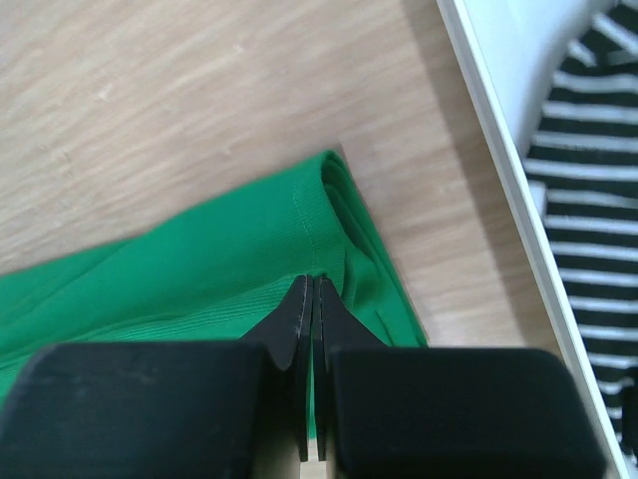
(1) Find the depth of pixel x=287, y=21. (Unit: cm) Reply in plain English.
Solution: In this image, the depth of pixel x=287, y=21 is roughly 21 cm.
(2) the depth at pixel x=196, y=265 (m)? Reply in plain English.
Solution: Looking through the camera, pixel x=196, y=265 is about 0.24 m away.
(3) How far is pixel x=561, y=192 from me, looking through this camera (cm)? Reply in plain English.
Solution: The estimated depth of pixel x=561, y=192 from the camera is 14 cm.
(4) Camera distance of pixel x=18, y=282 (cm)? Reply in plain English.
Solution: From the lens, pixel x=18, y=282 is about 30 cm away.
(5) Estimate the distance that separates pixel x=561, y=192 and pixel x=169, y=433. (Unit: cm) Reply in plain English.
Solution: distance from pixel x=561, y=192 to pixel x=169, y=433 is roughly 15 cm
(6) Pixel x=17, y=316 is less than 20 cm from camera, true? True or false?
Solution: False
